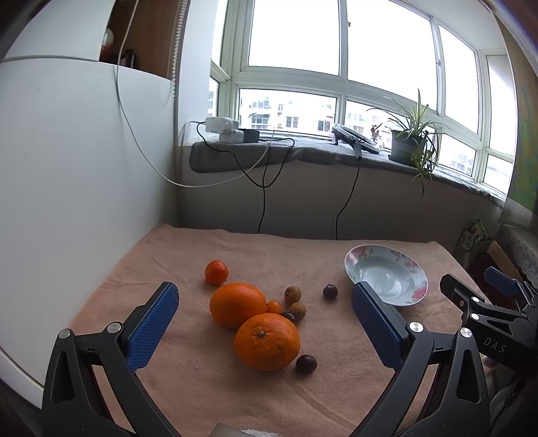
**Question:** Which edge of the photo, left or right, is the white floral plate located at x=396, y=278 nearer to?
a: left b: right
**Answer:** b

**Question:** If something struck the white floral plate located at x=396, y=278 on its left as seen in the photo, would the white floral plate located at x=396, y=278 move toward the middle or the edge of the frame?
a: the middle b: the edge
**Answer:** b

